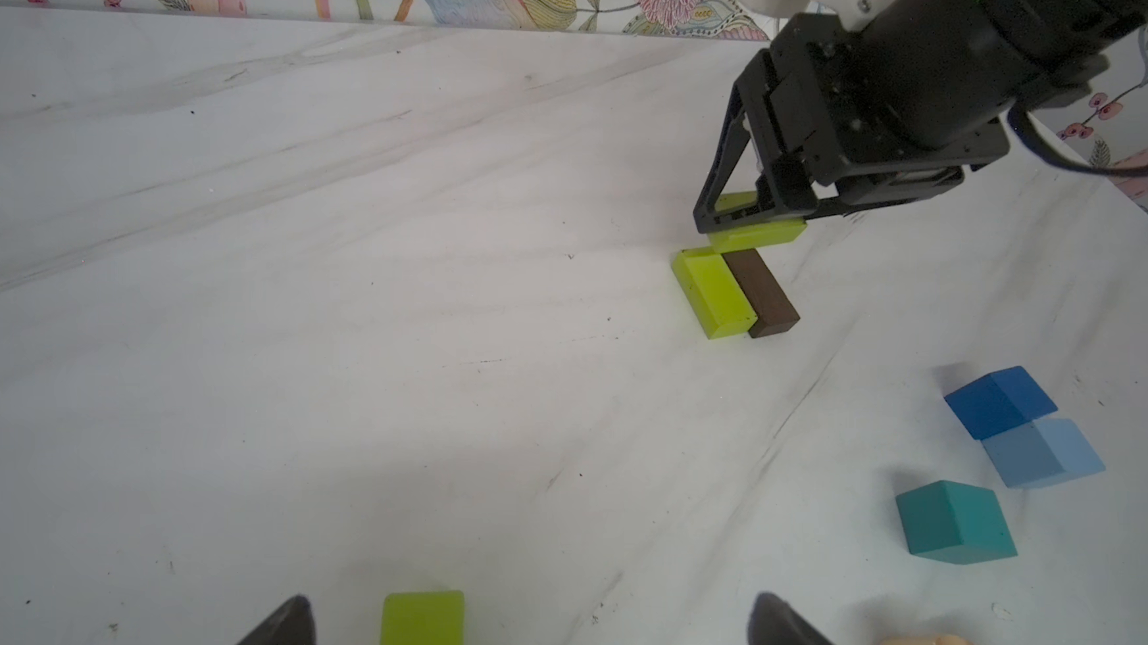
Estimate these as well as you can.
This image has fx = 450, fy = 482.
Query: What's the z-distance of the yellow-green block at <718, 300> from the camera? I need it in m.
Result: 0.28 m.
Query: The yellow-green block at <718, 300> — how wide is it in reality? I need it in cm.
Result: 3 cm.
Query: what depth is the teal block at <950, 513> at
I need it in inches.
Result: 9 in.
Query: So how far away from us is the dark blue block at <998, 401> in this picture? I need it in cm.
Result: 27 cm.
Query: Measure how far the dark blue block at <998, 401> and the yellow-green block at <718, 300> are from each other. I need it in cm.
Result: 17 cm.
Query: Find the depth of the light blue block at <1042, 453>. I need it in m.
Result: 0.25 m.
